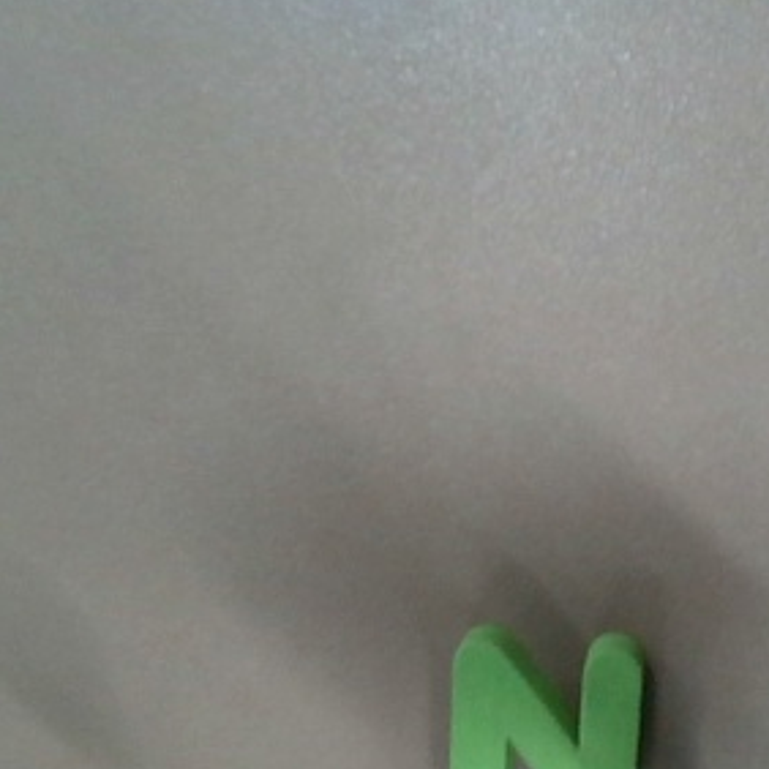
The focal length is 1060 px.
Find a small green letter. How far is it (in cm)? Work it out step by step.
Location: (511, 710)
Opposite edges: (455, 727), (637, 739)
Apparent size = √((637 − 455)² + (739 − 727)²) = 182 px
Real size ≈ 2.9 cm
Distance = focal length × real size / apparent size = 1060 × 2.9 / 182 = 16.9 cm
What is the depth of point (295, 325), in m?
0.167
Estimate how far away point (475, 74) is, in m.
0.158
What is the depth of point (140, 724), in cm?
18.1
